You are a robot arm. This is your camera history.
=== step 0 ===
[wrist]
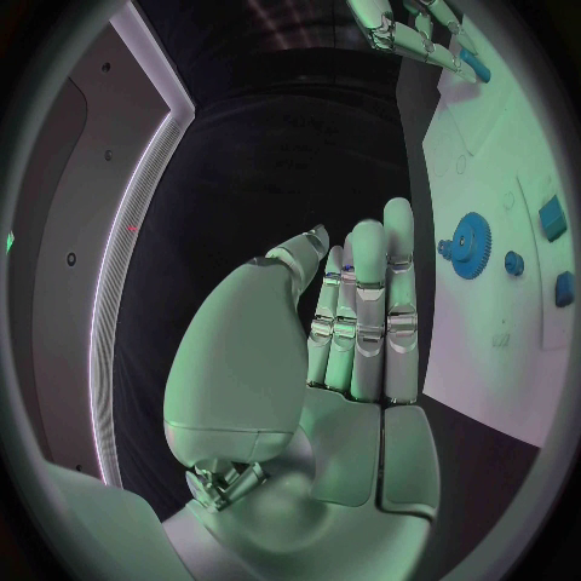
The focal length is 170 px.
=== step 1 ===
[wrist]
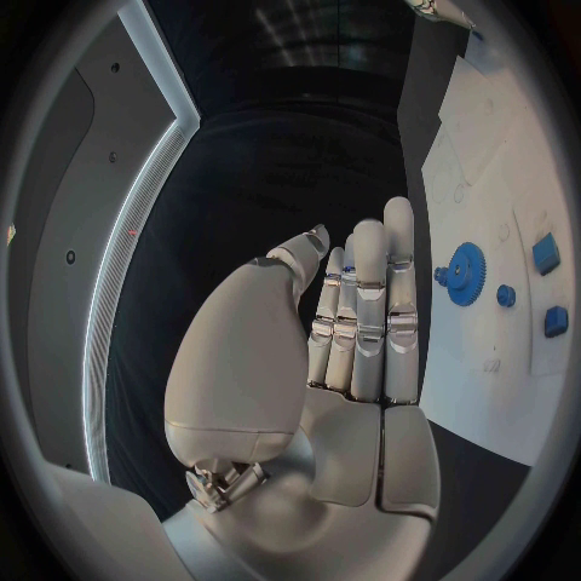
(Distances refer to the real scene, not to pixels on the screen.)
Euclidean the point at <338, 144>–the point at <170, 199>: 1150 mm
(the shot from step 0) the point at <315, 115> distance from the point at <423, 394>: 1068 mm
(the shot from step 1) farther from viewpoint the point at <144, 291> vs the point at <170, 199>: the point at <170, 199>
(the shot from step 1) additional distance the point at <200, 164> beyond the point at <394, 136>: 219 mm
